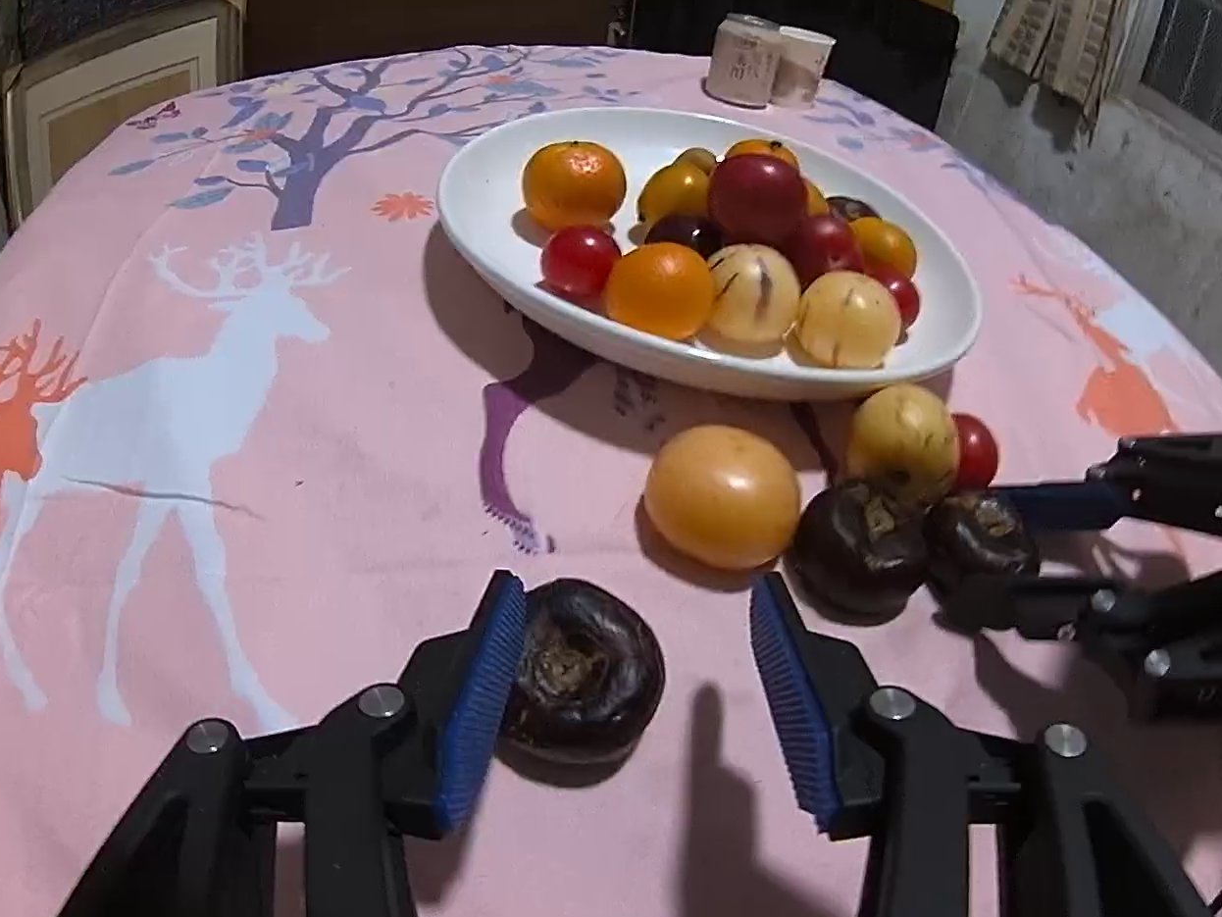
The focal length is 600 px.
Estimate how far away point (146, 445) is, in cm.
15.4
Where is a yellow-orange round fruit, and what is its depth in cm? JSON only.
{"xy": [723, 495], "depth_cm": 15.4}
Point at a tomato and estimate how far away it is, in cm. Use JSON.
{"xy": [979, 451], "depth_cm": 18.9}
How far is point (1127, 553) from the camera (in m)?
0.190
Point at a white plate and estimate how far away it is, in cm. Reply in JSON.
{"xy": [478, 199], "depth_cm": 25.8}
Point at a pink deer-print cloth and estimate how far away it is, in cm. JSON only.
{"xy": [309, 433], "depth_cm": 17.5}
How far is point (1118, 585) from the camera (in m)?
0.121
